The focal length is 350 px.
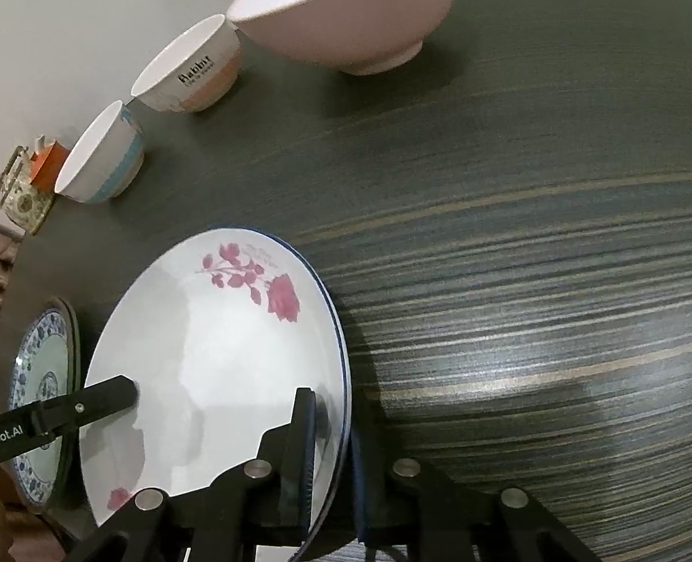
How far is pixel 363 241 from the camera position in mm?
161

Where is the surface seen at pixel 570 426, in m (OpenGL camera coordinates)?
(0.079, -0.048, -0.098)

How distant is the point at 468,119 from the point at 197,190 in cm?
18.7

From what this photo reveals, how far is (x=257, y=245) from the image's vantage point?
0.489 ft

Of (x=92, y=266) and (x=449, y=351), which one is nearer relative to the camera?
(x=449, y=351)

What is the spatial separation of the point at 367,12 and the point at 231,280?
0.146 meters

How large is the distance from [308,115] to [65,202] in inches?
17.83

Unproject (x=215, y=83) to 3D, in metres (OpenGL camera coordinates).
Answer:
(-0.108, 0.173, -0.257)

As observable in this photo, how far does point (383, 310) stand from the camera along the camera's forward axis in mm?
144

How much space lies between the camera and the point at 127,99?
0.449 metres

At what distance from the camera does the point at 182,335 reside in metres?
0.164

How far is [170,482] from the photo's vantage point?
13.3 cm

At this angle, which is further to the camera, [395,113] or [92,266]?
[92,266]

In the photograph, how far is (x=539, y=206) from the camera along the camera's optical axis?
133 millimetres

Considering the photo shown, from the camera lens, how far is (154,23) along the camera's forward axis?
0.339 metres

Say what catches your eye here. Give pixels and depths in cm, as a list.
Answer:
- dark wood-grain table (557, 262): 12.2 cm

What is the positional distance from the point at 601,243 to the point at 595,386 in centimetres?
5.7

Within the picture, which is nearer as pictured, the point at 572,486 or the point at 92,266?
the point at 572,486
